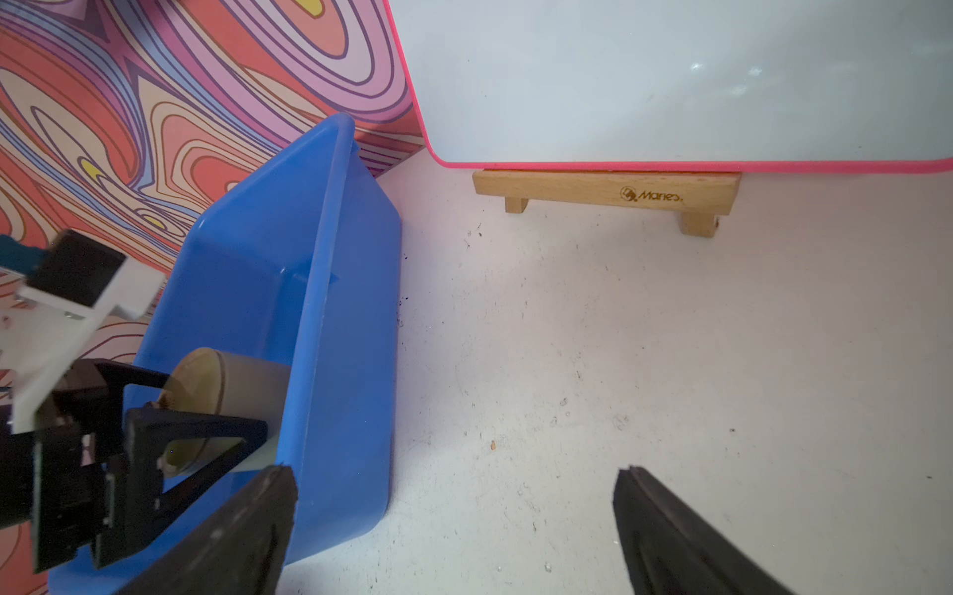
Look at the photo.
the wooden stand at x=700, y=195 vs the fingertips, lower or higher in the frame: higher
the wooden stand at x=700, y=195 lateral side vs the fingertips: right
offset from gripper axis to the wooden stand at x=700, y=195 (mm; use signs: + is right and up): (144, 49)
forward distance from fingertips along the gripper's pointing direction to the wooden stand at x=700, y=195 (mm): 146
